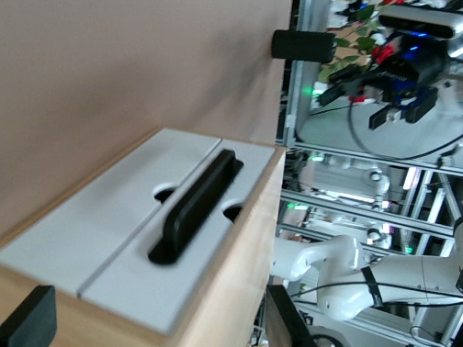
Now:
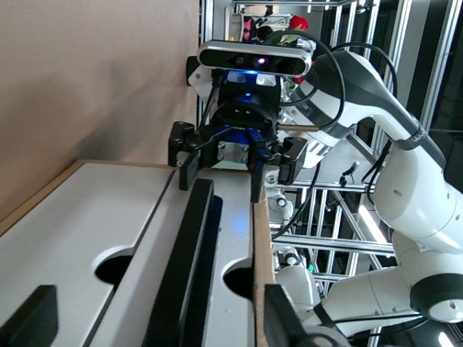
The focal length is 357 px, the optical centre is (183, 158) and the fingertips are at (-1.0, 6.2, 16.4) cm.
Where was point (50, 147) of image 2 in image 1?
[136, 112]
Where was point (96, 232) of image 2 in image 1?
[159, 173]
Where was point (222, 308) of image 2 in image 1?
[215, 223]
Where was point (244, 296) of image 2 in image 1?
[230, 219]
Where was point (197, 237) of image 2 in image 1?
[206, 179]
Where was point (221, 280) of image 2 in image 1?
[221, 209]
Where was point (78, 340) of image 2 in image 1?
[136, 222]
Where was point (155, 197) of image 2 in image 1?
[201, 157]
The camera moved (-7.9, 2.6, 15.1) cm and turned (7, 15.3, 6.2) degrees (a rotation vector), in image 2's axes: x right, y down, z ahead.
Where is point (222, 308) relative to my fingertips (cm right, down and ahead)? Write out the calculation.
Same point in image 1: (215, 223)
Lens distortion: small
Corrected for the turn = (215, 223) rotated by (-7, -15.3, -6.2) degrees = (128, 272)
Shift in x = 128 − 222 = -94 px
Pixels from centre = 128 − 183 = -55 px
Depth = (focal length × move right − pixels from centre × move ahead) ÷ shift = (357 × (-7.9) − (-55) × 15.1) ÷ (-94) = (-2820.3 − (-830.5)) ÷ (-94) = -1989.8 ÷ (-94) = 21.2 cm
Right of the camera = (x − centre x) × depth ÷ focal length = (222 − 183) × 21.2 ÷ 357 = 2.3 cm
Down from the camera = (y − centre y) × depth ÷ focal length = (308 − 158) × 21.2 ÷ 357 = 8.9 cm
From the fingertips = (right, down, depth) − fingertips = (2.3, 8.9, 21.2) − (-1.0, 6.2, 16.4) = (3.3, 2.7, 4.8) cm
Is that point where the fingertips would close? no
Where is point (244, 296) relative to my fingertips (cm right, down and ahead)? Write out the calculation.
Same point in image 1: (230, 219)
Lens distortion: small
Corrected for the turn = (230, 219) rotated by (-7, -15.3, -6.2) degrees = (143, 265)
Shift in x = 143 − 244 = -101 px
Pixels from centre = 143 − 183 = -40 px
Depth = (focal length × move right − pixels from centre × move ahead) ÷ shift = (357 × (-7.9) − (-40) × 15.1) ÷ (-101) = (-2820.3 − (-604)) ÷ (-101) = -2216.3 ÷ (-101) = 21.9 cm
Right of the camera = (x − centre x) × depth ÷ focal length = (244 − 183) × 21.9 ÷ 357 = 3.7 cm
Down from the camera = (y − centre y) × depth ÷ focal length = (296 − 158) × 21.9 ÷ 357 = 8.5 cm
From the fingertips = (right, down, depth) − fingertips = (3.7, 8.5, 21.9) − (-1.0, 6.2, 16.4) = (4.7, 2.3, 5.5) cm
Is that point where the fingertips would close? no
